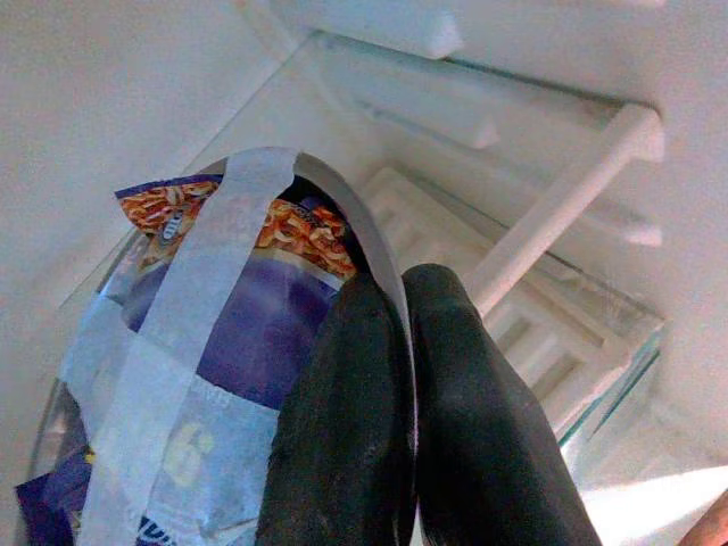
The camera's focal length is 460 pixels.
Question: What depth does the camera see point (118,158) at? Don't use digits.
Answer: two hundred ninety-nine millimetres

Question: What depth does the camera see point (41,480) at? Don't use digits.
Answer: one hundred forty-three millimetres

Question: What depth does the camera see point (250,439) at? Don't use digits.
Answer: ninety-seven millimetres

